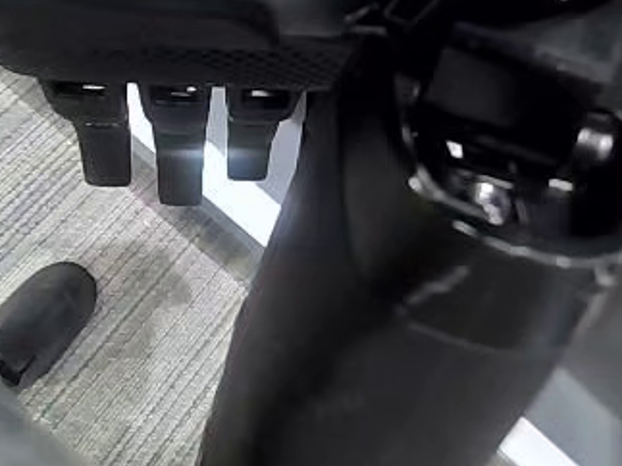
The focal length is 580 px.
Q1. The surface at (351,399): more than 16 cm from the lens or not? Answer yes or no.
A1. No

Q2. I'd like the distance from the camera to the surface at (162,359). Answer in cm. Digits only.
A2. 55

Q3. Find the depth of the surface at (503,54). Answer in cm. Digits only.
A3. 5

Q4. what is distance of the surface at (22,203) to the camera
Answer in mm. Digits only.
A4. 518

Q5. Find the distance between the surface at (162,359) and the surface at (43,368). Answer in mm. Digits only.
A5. 107

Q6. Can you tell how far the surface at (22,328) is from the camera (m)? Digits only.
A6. 0.47

